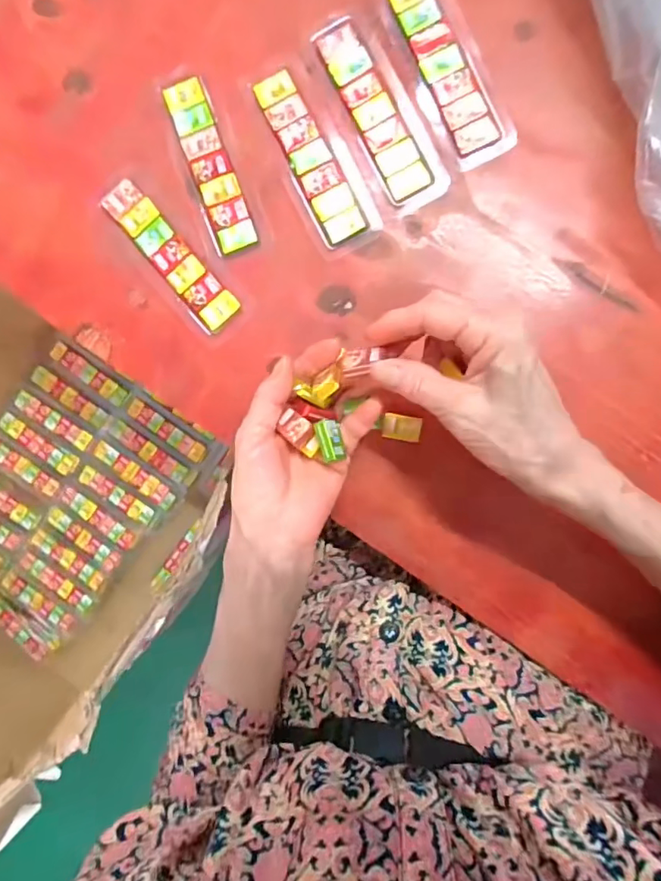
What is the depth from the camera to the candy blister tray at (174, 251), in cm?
36.0
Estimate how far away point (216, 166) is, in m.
0.351
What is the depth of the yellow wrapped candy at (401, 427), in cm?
35.1
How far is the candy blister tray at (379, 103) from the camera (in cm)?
34.4
